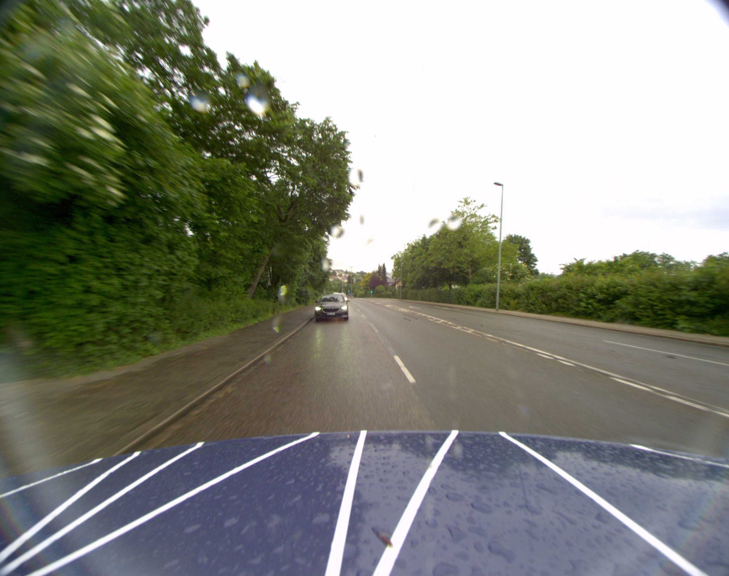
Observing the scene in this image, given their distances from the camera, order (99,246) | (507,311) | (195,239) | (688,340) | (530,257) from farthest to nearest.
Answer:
(530,257) → (507,311) → (688,340) → (195,239) → (99,246)

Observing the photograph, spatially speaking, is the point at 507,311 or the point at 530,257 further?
the point at 530,257

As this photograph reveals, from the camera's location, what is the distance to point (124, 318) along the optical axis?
493 cm

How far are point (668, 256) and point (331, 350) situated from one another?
95465mm

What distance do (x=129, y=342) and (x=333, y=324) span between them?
914 centimetres

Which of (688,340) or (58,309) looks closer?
(58,309)

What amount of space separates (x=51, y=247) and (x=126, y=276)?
3.38 feet

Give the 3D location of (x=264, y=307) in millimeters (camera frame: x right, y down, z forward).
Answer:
(-5244, 1008, 14189)

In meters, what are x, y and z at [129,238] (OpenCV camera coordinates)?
(-4.21, -0.88, 4.85)

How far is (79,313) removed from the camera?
13.9 ft

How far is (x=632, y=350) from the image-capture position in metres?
7.73

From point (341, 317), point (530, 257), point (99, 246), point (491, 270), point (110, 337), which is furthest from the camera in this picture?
point (530, 257)

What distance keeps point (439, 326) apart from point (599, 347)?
5.63m

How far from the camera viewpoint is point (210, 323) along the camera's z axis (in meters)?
8.31

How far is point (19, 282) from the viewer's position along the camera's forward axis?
12.3ft

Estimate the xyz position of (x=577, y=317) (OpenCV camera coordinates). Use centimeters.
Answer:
(1271, 174, 1608)

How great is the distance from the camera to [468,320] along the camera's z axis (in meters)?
15.1

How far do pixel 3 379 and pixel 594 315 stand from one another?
70.1ft

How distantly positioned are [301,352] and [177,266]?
3.72m

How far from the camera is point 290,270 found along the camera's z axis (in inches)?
767

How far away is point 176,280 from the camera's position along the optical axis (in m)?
6.02

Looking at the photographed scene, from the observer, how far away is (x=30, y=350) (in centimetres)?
407

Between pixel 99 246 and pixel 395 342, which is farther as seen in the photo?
pixel 395 342
